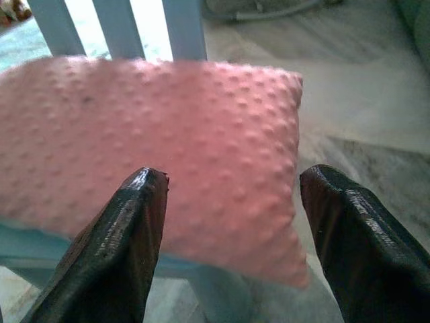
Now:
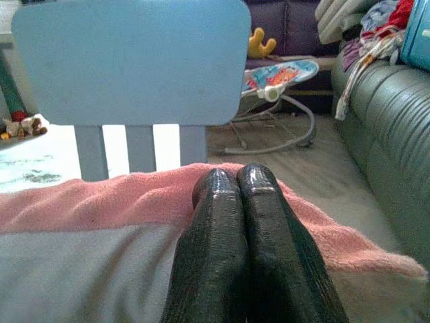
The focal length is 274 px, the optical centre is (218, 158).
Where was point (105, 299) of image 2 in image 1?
out of view
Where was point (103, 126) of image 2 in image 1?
out of view
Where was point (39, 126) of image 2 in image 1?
[22, 8]
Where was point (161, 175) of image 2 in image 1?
moved
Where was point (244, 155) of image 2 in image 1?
[260, 21]
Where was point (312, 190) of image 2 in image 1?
[341, 57]
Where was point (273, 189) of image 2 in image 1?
on the gripper
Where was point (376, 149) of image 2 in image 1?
out of view
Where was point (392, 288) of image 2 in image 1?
moved
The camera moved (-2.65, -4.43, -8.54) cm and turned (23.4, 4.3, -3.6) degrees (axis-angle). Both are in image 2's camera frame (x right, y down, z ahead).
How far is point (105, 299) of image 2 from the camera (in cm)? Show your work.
Match in image 1: out of view, so can't triangulate
Depth: about 8.8 cm
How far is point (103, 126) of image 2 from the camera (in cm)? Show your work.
Match in image 1: out of view, so can't triangulate
Depth: about 47.9 cm
